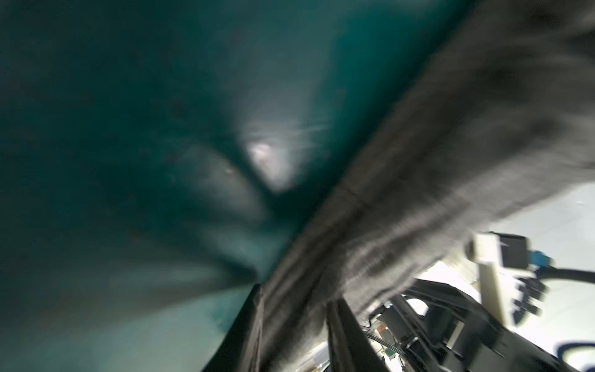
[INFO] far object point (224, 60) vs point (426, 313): Point (426, 313).
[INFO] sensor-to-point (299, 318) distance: 0.10 meters.
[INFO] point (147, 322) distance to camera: 0.07 meters.
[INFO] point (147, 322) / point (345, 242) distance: 0.08 meters.
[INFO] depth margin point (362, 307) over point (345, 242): 0.05 meters.
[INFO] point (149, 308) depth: 0.07 meters.
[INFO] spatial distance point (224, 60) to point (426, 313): 0.31 meters.
